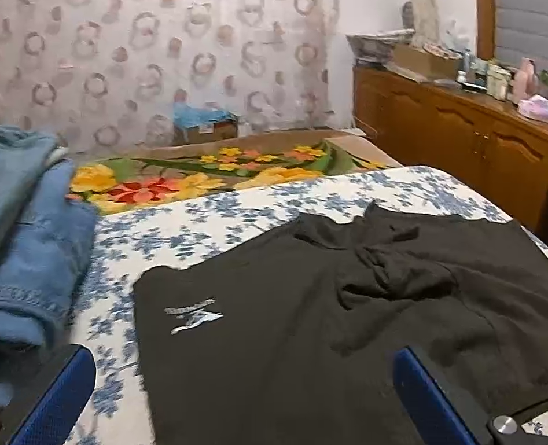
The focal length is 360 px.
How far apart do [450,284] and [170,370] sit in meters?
0.239

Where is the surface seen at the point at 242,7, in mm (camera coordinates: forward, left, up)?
(1811, 157, 1261)

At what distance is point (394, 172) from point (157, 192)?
81.0 cm

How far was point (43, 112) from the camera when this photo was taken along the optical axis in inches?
67.28

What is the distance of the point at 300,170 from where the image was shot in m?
1.223

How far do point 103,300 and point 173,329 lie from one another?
3.23 inches

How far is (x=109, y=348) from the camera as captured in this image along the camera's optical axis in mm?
242

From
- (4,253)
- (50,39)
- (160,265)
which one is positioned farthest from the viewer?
(50,39)

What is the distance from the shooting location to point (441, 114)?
5.115ft

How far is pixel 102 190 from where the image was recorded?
1126 millimetres

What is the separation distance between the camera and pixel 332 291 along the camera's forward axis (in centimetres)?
28.8

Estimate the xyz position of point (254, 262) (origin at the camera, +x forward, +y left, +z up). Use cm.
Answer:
(32.9, 1.8, -3.7)

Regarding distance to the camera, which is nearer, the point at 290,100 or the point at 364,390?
the point at 364,390

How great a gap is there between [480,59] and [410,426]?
207.1 cm

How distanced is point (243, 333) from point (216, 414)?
71 millimetres

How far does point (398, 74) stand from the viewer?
1833mm

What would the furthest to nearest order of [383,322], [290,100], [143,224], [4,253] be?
[290,100] > [143,224] > [383,322] > [4,253]

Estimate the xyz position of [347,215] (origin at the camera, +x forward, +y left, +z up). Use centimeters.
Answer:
(40.8, -8.5, 0.9)

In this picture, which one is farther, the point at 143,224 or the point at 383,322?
the point at 143,224

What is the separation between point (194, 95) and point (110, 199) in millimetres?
1129

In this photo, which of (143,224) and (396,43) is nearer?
(143,224)

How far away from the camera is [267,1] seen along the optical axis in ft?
5.996

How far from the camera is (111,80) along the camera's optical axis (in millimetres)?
1771
